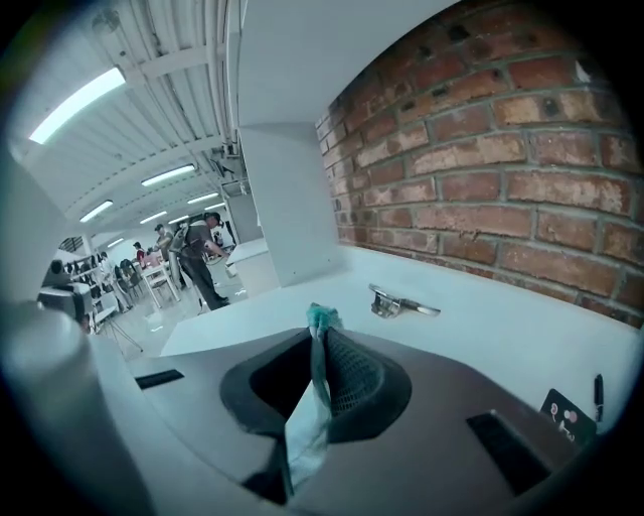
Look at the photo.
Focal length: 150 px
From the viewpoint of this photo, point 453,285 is 203mm away.
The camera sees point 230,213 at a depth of 2196mm.
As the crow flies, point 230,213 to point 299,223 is 2309mm.
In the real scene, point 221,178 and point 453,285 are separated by 4348mm, point to point.
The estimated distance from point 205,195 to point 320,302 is 4697mm.
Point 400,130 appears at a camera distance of 256mm.
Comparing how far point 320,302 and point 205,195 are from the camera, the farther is point 205,195.
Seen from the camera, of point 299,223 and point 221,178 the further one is point 221,178.
